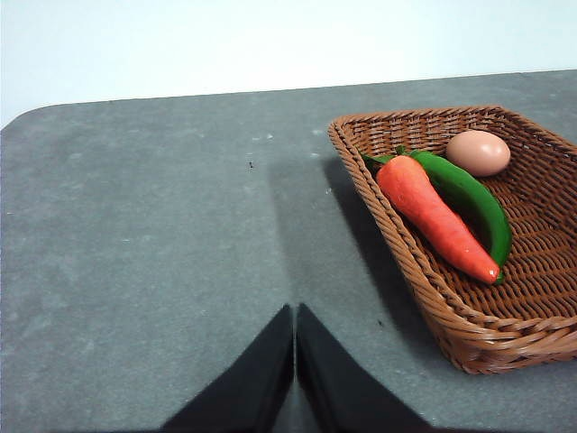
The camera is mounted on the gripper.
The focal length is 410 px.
As seen in the photo, which lies farther from the camera: the orange-red carrot at (403, 182) or the basket at (517, 324)? Tell me briefly.
=> My answer is the orange-red carrot.
To pick up the orange-red carrot at (403, 182), how wide is it across (centimeters)? Tell me briefly.
=> 2.8 centimeters wide.
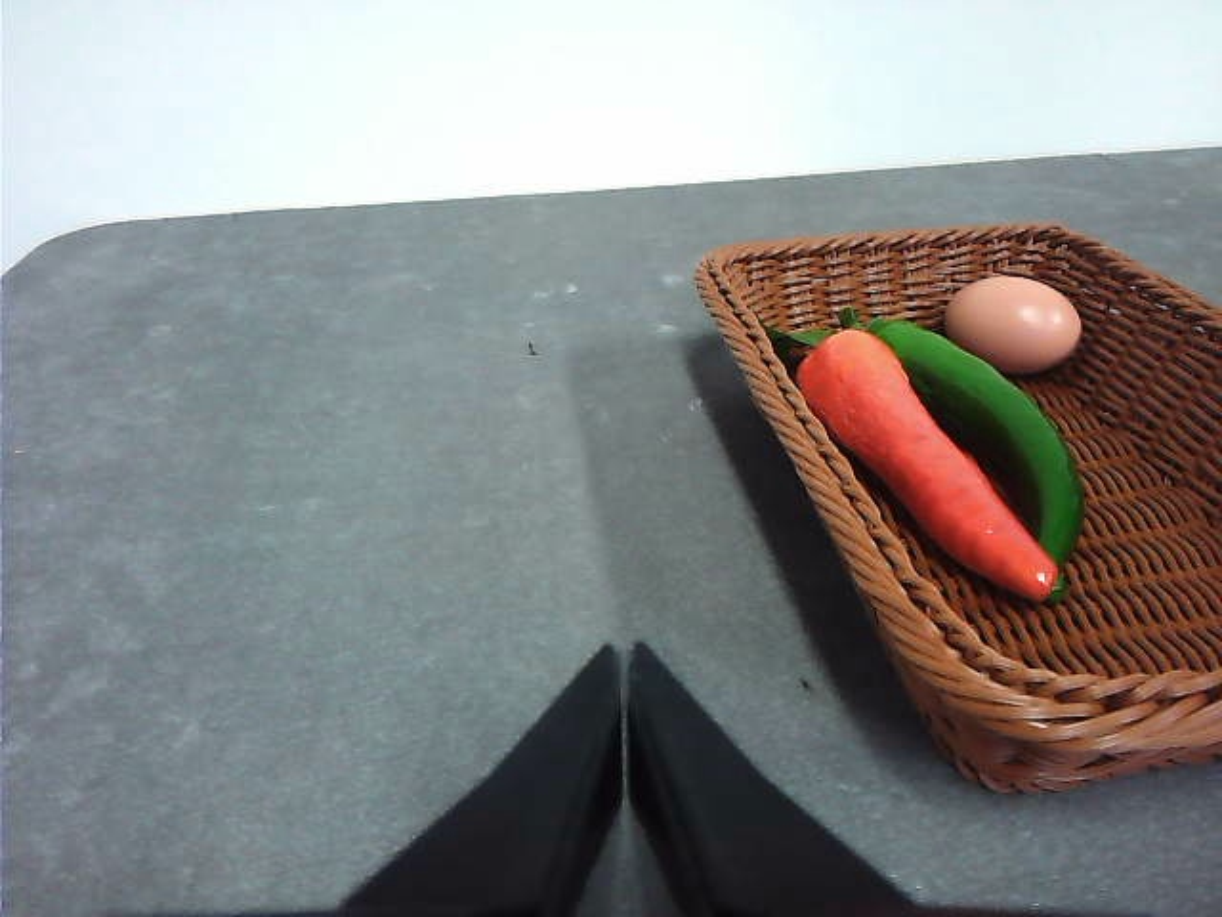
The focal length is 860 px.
As seen in the photo, which lies farther from the camera: the basket at (1083, 688) or the orange-red carrot at (854, 386)? Tell me briefly.
=> My answer is the orange-red carrot.
